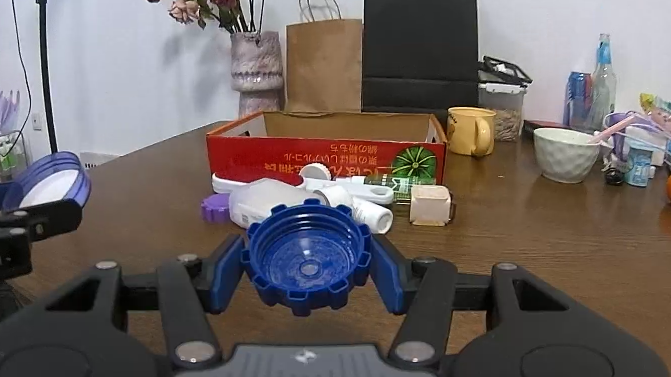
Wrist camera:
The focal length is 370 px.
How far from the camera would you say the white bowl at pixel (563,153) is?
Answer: 46.1 centimeters.
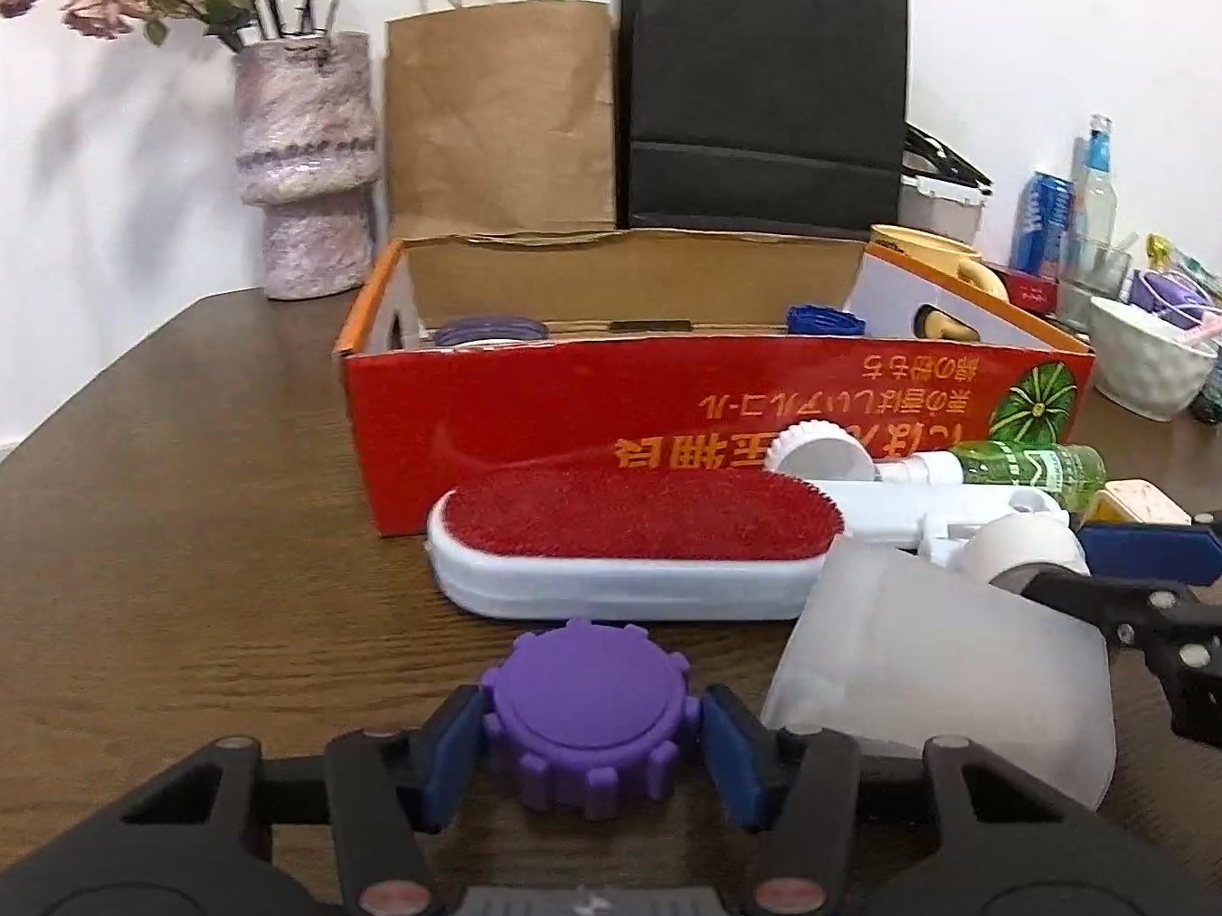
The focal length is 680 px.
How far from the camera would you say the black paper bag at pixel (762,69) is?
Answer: 46.1 centimeters.
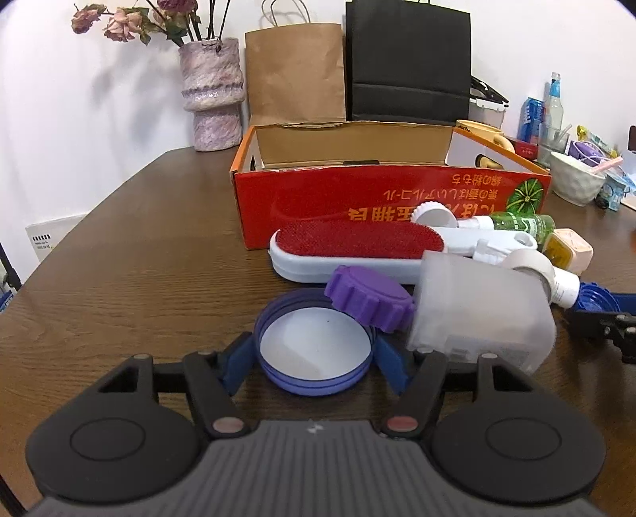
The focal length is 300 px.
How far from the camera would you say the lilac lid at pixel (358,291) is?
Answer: 15.4 centimeters.
